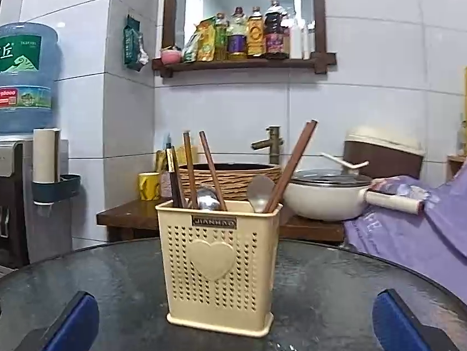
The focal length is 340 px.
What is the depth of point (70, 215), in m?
1.17
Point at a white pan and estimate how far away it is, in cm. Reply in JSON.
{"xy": [316, 193], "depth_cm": 94.3}
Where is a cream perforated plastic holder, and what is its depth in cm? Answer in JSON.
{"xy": [217, 256], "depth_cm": 38.9}
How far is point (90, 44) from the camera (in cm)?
107.8
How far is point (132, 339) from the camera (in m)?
0.38
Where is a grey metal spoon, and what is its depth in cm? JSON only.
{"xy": [261, 188], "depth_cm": 41.2}
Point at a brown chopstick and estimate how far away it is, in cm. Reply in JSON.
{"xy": [301, 146], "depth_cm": 38.7}
